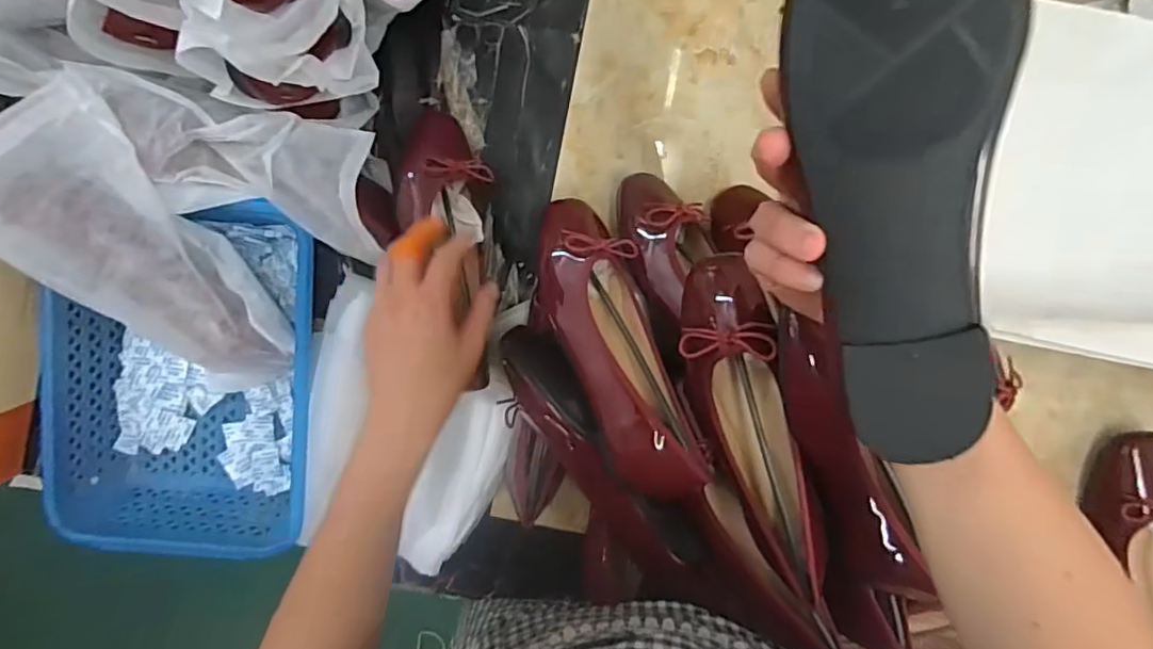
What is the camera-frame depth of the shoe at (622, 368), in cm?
50.5
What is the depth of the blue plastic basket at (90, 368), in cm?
58.7
